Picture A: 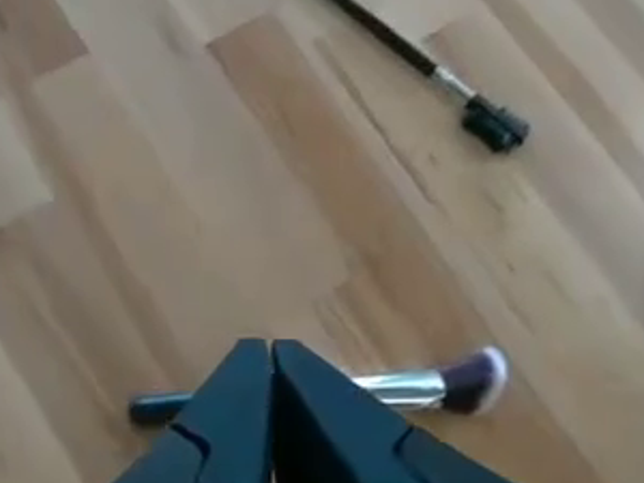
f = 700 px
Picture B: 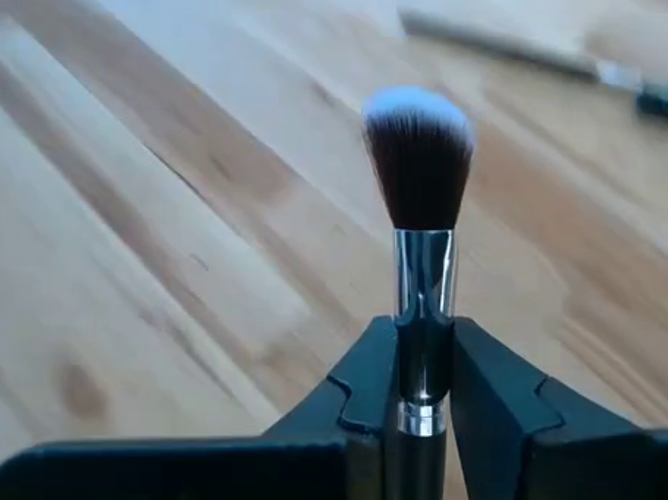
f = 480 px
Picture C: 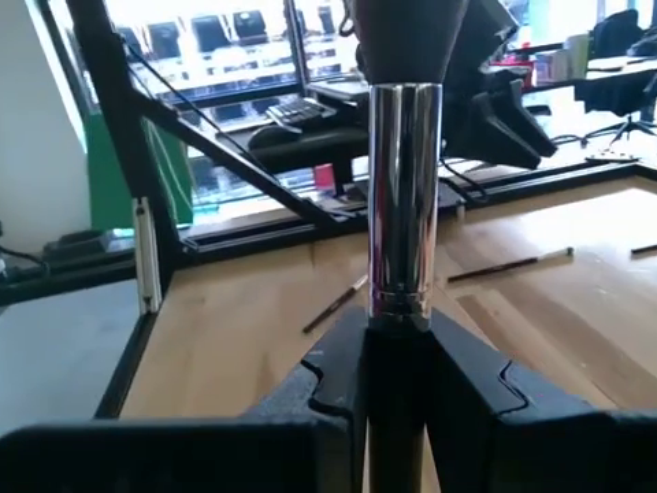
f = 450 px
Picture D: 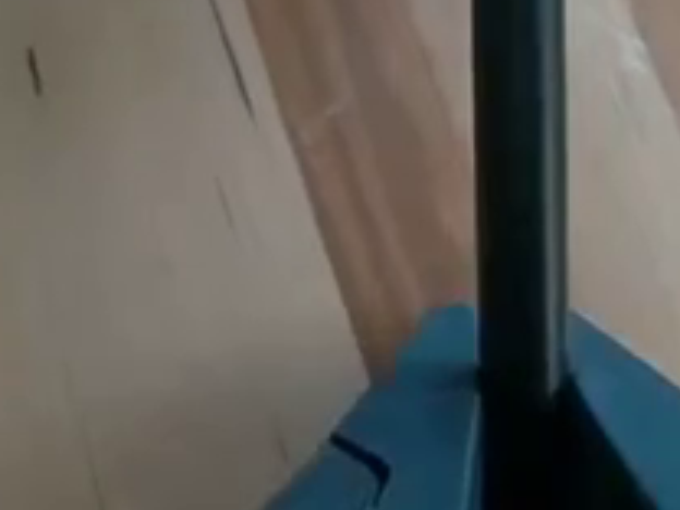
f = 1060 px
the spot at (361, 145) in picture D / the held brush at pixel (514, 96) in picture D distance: 0.8in
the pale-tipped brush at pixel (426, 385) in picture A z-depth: 10.6in
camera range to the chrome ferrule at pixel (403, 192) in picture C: 3.1in
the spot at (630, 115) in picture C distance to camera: 133.8in
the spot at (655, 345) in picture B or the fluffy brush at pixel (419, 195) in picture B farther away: the spot at (655, 345) in picture B
